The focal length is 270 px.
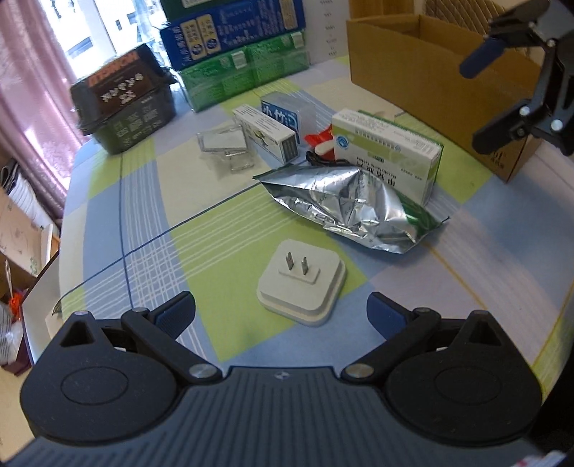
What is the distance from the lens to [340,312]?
0.209m

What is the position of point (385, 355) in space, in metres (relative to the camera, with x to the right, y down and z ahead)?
(0.029, 0.036, 0.066)

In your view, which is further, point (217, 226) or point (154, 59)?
point (154, 59)

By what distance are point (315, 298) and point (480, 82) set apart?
0.993ft

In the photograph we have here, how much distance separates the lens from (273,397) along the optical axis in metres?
0.051

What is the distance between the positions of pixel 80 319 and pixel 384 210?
223 mm

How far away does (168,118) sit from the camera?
446mm

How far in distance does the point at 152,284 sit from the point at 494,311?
0.338 meters

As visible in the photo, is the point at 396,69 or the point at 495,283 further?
the point at 396,69

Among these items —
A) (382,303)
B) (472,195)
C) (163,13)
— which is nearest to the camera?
(382,303)

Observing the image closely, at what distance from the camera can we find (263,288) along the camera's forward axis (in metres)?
0.216

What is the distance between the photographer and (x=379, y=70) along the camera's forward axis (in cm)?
33.7

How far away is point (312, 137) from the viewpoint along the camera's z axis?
317mm

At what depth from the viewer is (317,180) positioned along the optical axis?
0.808 feet

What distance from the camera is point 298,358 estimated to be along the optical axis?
0.631 ft

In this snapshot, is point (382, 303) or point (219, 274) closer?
point (382, 303)

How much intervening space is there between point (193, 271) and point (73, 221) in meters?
0.281

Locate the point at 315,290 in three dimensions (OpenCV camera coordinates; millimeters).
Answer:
(26, 47, 204)

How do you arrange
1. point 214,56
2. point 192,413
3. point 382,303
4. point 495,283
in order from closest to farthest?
point 192,413
point 382,303
point 495,283
point 214,56

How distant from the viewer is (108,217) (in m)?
0.333

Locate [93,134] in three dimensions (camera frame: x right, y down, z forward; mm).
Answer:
(-317, -159, 344)

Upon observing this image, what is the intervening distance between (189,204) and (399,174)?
242mm

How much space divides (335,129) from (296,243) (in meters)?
0.131
